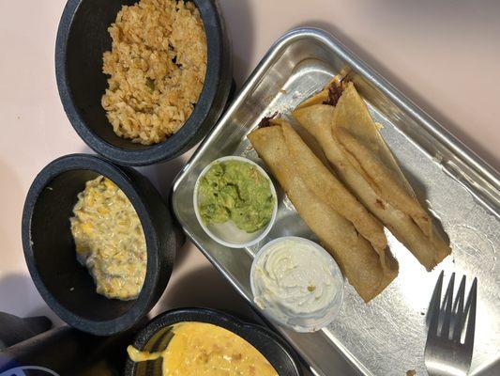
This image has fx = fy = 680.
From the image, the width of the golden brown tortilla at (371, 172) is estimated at 4cm.
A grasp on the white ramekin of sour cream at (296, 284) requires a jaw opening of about 7cm.
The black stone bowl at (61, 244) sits 50cm from the camera.
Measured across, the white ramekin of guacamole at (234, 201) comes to 7cm.
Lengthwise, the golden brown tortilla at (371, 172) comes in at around 14cm.
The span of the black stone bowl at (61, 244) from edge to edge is 13cm.
